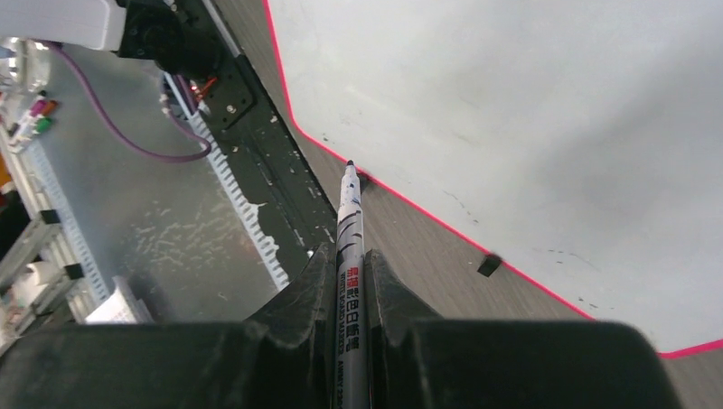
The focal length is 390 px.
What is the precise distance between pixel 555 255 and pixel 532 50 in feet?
0.58

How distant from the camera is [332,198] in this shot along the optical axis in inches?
18.76

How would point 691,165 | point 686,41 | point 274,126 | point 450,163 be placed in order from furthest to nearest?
point 274,126 → point 450,163 → point 691,165 → point 686,41

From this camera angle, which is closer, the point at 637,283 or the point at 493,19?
the point at 493,19

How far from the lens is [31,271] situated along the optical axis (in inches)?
30.09

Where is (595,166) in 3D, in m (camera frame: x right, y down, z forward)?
(0.139, -0.023, 0.232)

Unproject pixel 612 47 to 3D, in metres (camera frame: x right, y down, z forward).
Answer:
(0.116, -0.073, 0.180)

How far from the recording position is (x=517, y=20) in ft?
0.66

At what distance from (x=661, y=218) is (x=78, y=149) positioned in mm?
824

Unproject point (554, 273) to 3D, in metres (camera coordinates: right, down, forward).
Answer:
(0.165, 0.059, 0.333)

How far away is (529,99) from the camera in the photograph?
22.9 cm

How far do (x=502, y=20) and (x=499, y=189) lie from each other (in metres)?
0.13

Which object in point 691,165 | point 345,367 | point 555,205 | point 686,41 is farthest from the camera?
point 555,205

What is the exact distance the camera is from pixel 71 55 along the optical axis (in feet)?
2.21

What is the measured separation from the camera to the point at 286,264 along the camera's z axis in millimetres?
509

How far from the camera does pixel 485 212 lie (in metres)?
0.34

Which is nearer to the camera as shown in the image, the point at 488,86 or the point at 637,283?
the point at 488,86

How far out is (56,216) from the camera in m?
0.73

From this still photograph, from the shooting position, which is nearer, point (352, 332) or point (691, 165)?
point (352, 332)

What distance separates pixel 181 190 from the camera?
581 mm

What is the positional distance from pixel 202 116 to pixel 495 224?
1.378 feet

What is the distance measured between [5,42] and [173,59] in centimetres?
42.9

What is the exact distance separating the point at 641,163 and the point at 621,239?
69mm
